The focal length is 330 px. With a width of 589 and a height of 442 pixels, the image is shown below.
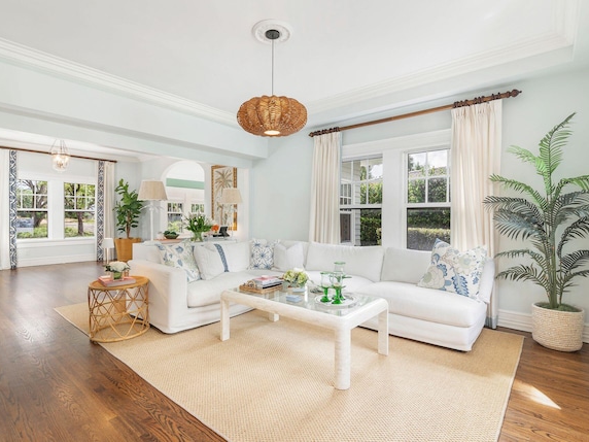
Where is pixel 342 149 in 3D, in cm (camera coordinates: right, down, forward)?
(71, -106, 493)

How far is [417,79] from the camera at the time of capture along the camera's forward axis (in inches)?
151

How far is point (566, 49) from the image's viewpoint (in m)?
3.09

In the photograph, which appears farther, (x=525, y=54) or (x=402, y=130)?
(x=402, y=130)

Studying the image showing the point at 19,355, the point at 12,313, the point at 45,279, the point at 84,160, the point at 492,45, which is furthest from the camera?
the point at 84,160

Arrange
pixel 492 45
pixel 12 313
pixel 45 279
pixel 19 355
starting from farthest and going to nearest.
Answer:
pixel 45 279, pixel 12 313, pixel 492 45, pixel 19 355

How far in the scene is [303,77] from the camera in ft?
12.5

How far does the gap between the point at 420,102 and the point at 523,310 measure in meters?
2.63

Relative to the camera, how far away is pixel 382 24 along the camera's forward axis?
9.08 ft

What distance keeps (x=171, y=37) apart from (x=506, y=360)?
4.02 meters

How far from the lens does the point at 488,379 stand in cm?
244

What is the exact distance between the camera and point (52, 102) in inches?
134

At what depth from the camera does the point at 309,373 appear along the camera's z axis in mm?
2496

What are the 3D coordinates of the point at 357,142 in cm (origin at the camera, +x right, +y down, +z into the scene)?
(92, -114, 479)

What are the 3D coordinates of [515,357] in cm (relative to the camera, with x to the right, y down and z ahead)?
(188, 116, 285)

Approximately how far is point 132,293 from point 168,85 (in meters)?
2.48

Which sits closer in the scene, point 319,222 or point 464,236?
point 464,236

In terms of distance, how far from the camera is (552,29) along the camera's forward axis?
2.92m

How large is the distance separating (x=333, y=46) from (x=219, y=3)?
1.14 m

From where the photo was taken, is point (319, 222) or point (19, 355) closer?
point (19, 355)

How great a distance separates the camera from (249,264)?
4.65m

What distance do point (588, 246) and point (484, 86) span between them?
74.9 inches

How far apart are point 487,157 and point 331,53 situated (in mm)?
2033
